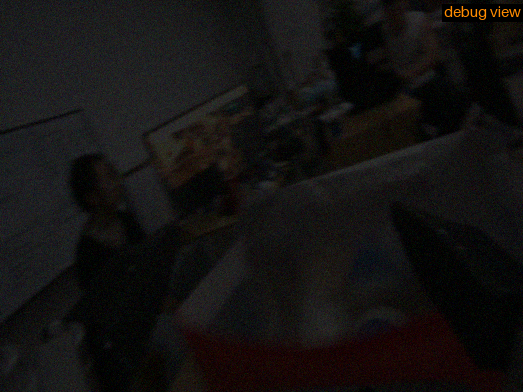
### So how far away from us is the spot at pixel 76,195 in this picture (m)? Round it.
1.4 m

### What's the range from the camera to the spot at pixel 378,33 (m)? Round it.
1.6 m

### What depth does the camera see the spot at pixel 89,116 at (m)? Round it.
2.6 m

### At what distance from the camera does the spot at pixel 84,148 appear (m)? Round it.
2.4 m

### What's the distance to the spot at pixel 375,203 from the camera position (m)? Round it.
0.3 m

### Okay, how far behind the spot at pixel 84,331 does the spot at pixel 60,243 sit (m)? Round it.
2.0 m

